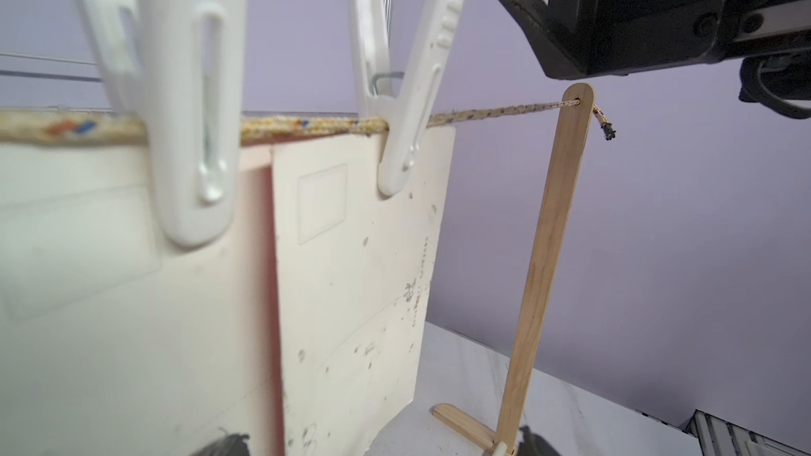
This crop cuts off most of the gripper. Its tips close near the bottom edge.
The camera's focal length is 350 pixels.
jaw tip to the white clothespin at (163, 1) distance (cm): 10.1
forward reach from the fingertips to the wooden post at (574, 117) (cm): 28.6
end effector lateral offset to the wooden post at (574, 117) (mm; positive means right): 175
